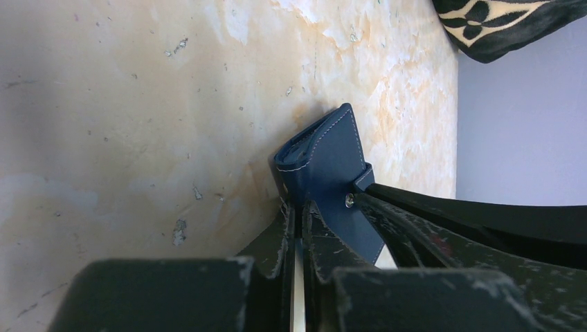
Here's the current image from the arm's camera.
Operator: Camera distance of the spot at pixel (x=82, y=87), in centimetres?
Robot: Its depth is about 8.0 cm.
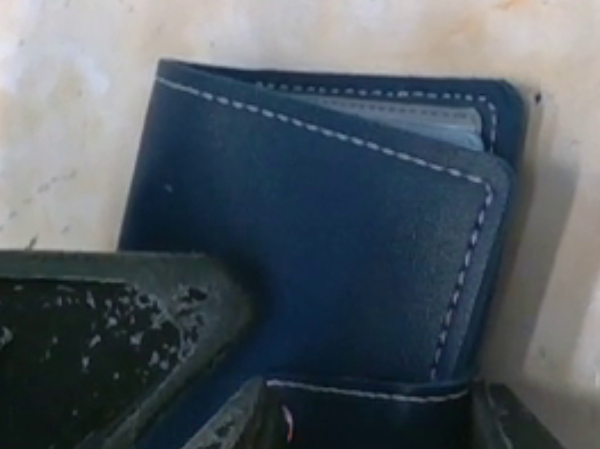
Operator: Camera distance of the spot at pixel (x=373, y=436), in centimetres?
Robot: Its depth is about 14.3 cm.
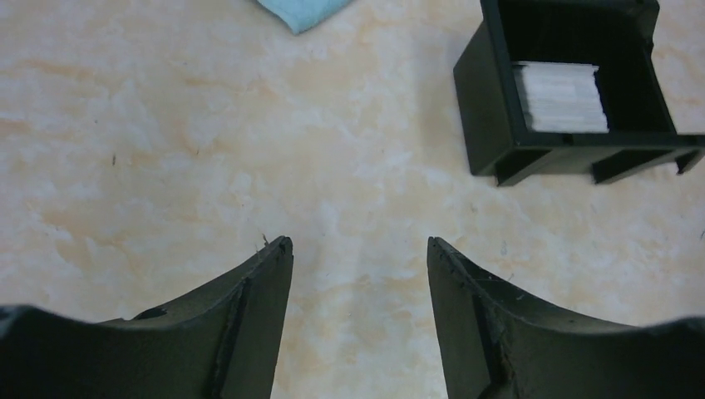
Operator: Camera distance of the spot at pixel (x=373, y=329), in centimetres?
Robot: Its depth is about 23.9 cm.
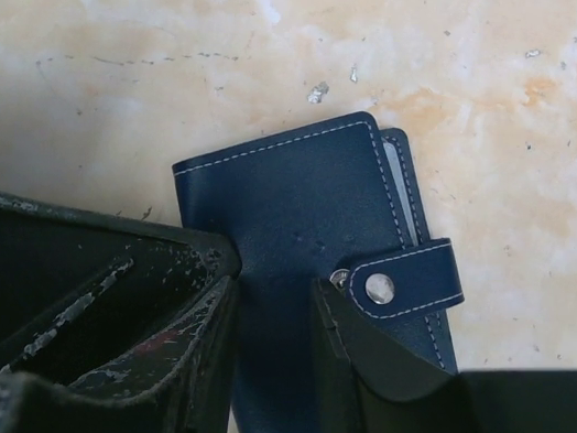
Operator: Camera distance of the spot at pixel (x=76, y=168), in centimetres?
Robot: Its depth is about 16.1 cm.
